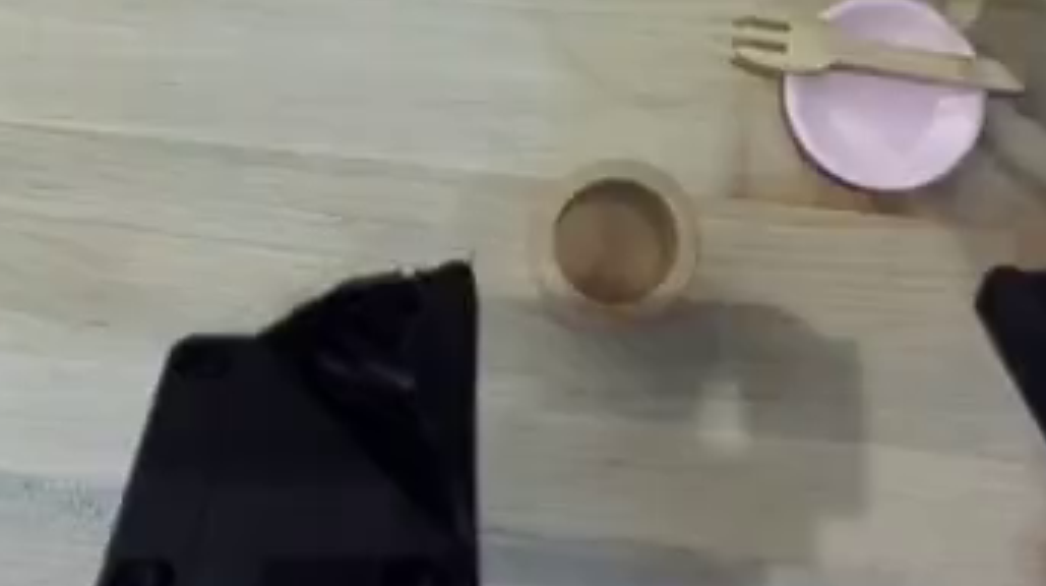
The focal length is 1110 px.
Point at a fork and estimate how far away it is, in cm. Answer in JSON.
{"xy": [782, 47], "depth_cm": 44.0}
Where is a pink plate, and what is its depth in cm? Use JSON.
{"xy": [885, 132], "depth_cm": 44.4}
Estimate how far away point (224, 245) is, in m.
0.446
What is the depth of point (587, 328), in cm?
43.9
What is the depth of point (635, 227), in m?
0.426
